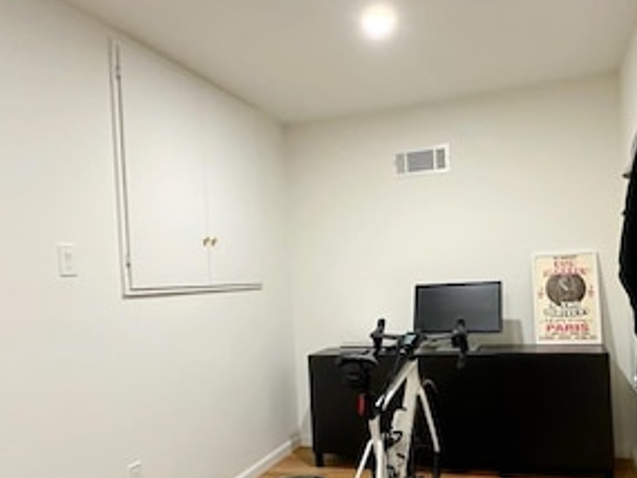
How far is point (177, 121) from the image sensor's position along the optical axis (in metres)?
3.04

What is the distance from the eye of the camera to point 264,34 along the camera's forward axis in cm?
274

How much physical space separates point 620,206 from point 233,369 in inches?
101

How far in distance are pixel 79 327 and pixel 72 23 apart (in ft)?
4.11

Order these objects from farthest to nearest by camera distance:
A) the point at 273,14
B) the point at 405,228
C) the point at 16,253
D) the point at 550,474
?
1. the point at 405,228
2. the point at 550,474
3. the point at 273,14
4. the point at 16,253

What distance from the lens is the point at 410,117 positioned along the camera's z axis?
3.90m

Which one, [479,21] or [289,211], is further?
[289,211]

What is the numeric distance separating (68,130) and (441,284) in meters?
2.41

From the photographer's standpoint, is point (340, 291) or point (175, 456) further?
point (340, 291)

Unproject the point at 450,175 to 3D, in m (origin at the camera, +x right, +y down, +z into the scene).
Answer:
(0.91, -0.40, 3.77)

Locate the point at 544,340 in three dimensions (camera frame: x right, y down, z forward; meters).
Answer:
(1.45, 0.67, 3.43)

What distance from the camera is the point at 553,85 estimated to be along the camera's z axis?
3.59 metres

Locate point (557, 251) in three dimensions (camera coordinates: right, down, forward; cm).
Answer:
(155, 10, 350)

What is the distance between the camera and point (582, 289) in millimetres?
3386

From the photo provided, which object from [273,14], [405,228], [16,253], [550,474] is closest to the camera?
[16,253]

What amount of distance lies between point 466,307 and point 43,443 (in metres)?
2.51

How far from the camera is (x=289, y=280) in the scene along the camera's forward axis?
415 cm

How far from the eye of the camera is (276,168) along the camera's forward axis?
4077 millimetres

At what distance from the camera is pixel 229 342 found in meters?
3.30

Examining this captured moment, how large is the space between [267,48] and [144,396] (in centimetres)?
181

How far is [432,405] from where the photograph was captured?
2.96 meters

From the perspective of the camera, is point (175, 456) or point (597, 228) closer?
point (175, 456)

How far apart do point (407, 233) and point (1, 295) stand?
2.58 metres
